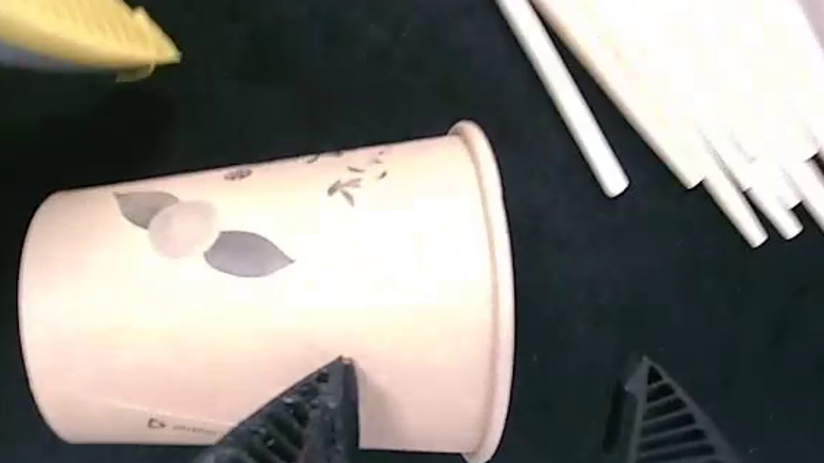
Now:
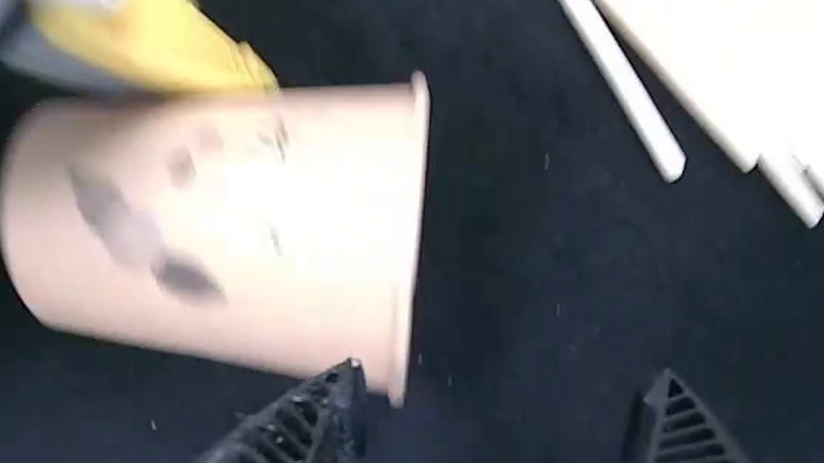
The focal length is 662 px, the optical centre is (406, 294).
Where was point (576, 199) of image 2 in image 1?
[514, 216]
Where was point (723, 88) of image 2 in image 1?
[666, 101]
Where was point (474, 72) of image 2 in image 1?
[403, 75]
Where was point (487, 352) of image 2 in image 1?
hidden
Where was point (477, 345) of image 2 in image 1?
hidden
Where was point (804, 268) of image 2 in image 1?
[747, 290]
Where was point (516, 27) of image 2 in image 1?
[449, 27]
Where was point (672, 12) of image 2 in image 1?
[614, 18]
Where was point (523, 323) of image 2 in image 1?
hidden
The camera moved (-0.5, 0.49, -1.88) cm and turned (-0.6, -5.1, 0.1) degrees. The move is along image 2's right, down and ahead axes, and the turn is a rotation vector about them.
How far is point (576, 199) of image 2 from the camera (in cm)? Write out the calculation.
Match in image 1: (514, 216)
Lens distortion: small
Without the rotation = (514, 216) rotated by (0.6, 5.1, -0.1) degrees = (576, 207)
Parallax in y = 207 - 199 = 8 px, too small to triangulate
Depth by eye ≈ 20.6 cm
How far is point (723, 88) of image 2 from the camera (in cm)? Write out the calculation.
Match in image 1: (666, 101)
Lens distortion: small
Without the rotation = (666, 101) rotated by (0.6, 5.1, -0.1) degrees = (737, 85)
Parallax in x = 737 - 723 = 14 px
Pixels from centre = 737 - 406 = 331 px
Depth = (focal length · move right - pixels from centre · move ahead) / parallax = (662 · (-0.5) - 331 · (-1.88)) / 14 = (-331 - (-622.28)) / 14 = 291.28 / 14 = 20.8 cm
